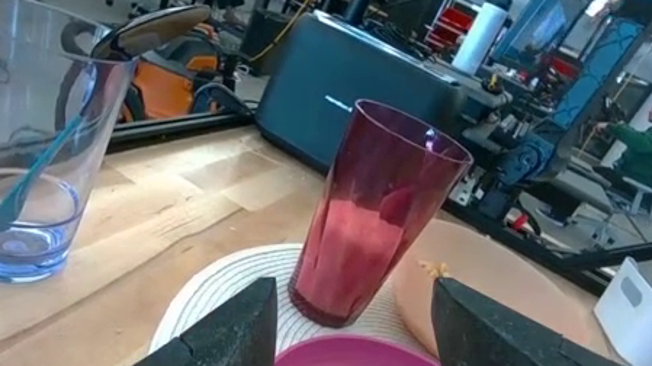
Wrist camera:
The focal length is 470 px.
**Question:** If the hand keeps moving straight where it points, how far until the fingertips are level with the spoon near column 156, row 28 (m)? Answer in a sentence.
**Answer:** Depth-wise, along the approach, the spoon near column 156, row 28 lies in front of the fingers by 0.138 m.

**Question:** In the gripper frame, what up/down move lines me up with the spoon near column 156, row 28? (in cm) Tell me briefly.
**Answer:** It's 6.3 cm up in the gripper's frame.

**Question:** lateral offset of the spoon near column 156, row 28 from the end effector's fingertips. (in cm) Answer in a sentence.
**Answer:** The left-right offset of the spoon near column 156, row 28 with respect to the end effector is 8.4 cm to the left.

